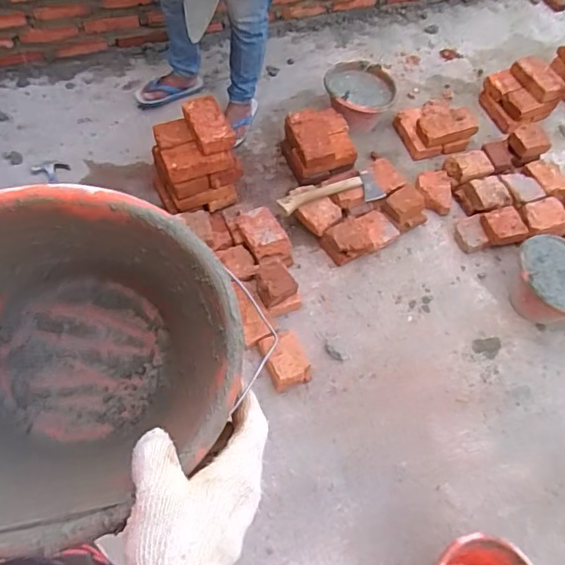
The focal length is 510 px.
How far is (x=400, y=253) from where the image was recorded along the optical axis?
1542 millimetres

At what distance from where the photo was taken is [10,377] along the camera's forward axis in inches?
18.53

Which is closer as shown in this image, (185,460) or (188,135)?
(185,460)

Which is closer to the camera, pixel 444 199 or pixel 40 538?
pixel 40 538

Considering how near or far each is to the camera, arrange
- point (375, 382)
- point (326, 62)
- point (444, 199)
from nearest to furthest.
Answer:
point (375, 382) → point (444, 199) → point (326, 62)

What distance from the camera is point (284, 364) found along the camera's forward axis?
1.327 m

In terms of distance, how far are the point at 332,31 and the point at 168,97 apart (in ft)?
2.336

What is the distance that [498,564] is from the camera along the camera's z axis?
1.054 m

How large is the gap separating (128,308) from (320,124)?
1.258 metres

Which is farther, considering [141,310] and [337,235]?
[337,235]

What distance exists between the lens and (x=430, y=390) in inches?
52.96

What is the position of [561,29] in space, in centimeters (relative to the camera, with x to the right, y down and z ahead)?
(107.2, -97.3, 193.8)

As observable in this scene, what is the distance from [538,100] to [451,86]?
30.7cm

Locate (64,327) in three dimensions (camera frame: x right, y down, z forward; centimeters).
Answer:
(-20.4, 4.2, 48.4)

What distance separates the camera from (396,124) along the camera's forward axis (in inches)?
67.56

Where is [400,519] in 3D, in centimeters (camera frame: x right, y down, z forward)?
(27.6, 55.2, 121.6)

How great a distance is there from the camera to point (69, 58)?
1.848 metres

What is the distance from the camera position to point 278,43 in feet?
6.361

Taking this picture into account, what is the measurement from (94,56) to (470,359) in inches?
65.34

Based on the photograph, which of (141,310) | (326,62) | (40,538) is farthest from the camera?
(326,62)

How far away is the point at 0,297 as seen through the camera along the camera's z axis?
0.449m

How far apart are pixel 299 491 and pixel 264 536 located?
0.125 m

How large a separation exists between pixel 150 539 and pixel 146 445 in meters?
0.057
